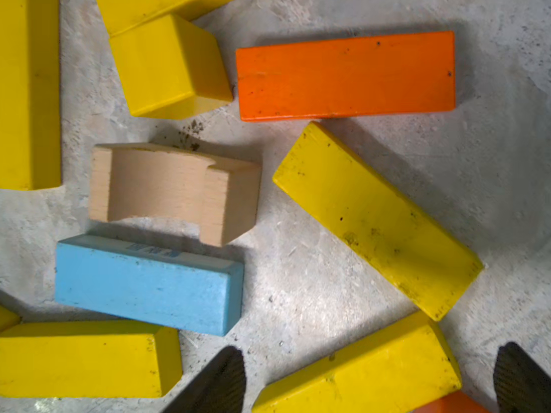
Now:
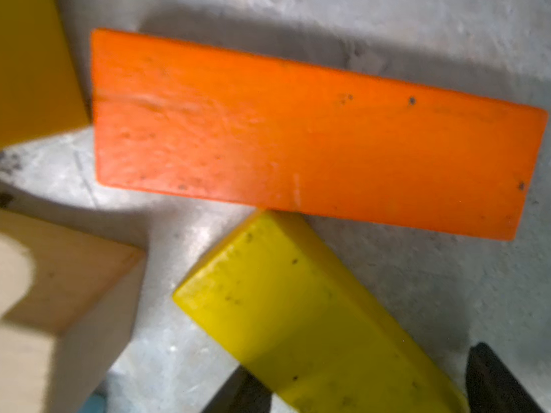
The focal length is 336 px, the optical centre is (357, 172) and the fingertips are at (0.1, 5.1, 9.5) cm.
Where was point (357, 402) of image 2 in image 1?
[380, 231]
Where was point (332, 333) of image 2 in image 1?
[359, 182]
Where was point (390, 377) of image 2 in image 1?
[396, 211]
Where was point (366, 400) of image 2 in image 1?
[385, 229]
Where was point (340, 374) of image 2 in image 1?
[366, 213]
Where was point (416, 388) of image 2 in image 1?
[413, 216]
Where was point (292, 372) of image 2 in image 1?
[338, 215]
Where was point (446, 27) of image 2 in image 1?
[399, 9]
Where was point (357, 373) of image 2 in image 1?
[376, 211]
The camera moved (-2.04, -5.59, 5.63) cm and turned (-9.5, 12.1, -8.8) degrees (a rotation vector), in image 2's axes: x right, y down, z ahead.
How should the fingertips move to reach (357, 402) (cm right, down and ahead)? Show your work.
Match in image 1: (380, 231)
Lens distortion: small
Without the rotation = (380, 231) rotated by (9.5, -12.1, 8.8) degrees = (304, 172)
Shift in y = 172 - 402 = -230 px
Pixels from centre = 172 - 172 = 0 px
Depth = (focal length * move down - pixels from centre * move ahead) / shift = (336 * (-5.59) - 0 * 5.63) / (-230) = (-1878.24 - 0) / (-230) = -1878.24 / (-230) = 8.2 cm
Right of the camera: about 0.0 cm
Down from the camera: about 5.2 cm
Offset = (right, down, depth) - fingertips = (0.0, 5.2, 8.2) - (0.1, 5.1, 9.5) = (-0.1, 0.1, -1.3) cm
Between the fingers? yes
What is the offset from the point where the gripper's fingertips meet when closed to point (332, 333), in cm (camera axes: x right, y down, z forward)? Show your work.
Match in image 1: (359, 182)
Lens distortion: small
Without the rotation = (359, 182) rotated by (9.5, -12.1, 8.8) degrees = (290, 120)
Shift in y = 120 - 333 = -213 px
Pixels from centre = 120 - 172 = -52 px
Depth = (focal length * move down - pixels from centre * move ahead) / shift = (336 * (-5.59) - (-52) * 5.63) / (-213) = (-1878.24 - (-292.76)) / (-213) = -1585.48 / (-213) = 7.4 cm
Right of the camera: about -0.6 cm
Down from the camera: about 3.3 cm
Offset = (right, down, depth) - fingertips = (-0.6, 3.3, 7.4) - (0.1, 5.1, 9.5) = (-0.7, -1.8, -2.1) cm
Between the fingers? no
